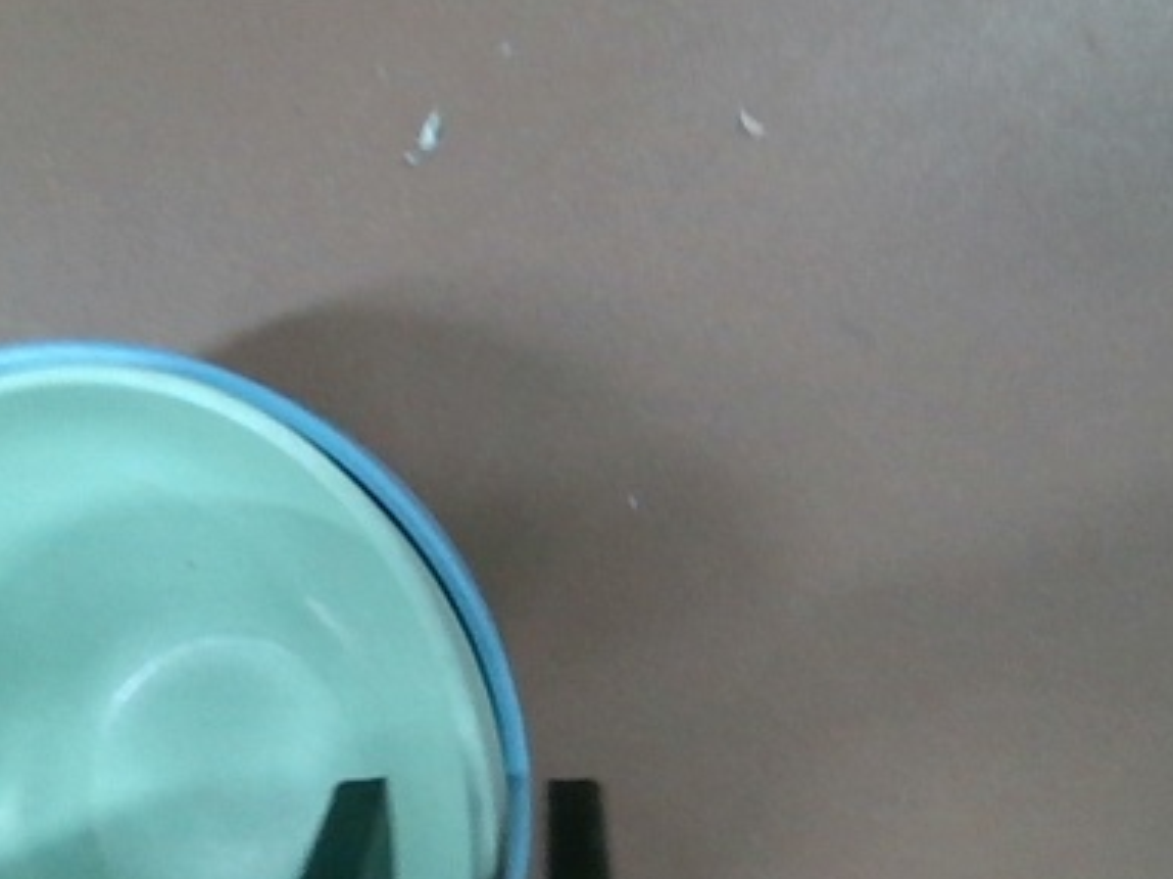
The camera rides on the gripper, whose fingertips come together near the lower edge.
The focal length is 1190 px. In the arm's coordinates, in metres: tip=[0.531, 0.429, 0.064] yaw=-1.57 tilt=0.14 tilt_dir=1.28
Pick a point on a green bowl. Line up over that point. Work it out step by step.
Green bowl: pixel (56, 638)
Going straight down, the gripper lands at: (465, 846)
Offset right in the image ≈ -0.074 m
Offset up in the image ≈ 0.020 m
Image right, in the arm's axes = (cos(yaw), sin(yaw)) = (cos(-1.57), sin(-1.57)) = (0.001, -1.000)
Image up, in the arm's axes = (-sin(yaw), cos(yaw)) = (1.000, 0.001)
Move = offset right × image right + offset up × image up = -0.074 × (0.001, -1.000) + 0.020 × (1.000, 0.001) = (0.020, 0.074) m
Target = tip + move = (0.531, 0.429) + (0.020, 0.074) = (0.551, 0.503) m
Length of the move = √(0.020² + 0.074²) = 0.077 m
Already lined up (within 0.02 m)? 0.077 ≥ 0.02, so no
